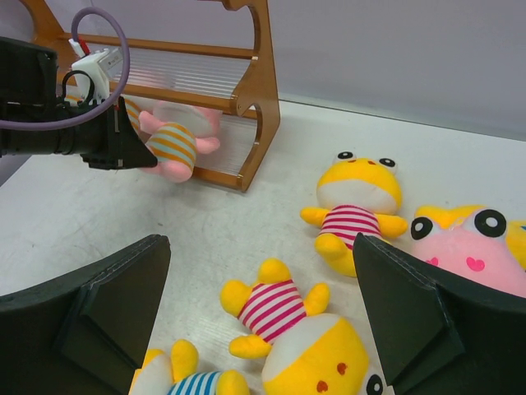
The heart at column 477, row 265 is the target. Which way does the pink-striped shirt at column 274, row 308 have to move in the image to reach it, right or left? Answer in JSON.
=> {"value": "right"}
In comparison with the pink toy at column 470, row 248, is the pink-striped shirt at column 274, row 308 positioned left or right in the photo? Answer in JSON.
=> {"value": "left"}
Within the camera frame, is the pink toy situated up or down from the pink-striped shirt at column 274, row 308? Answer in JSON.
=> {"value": "up"}
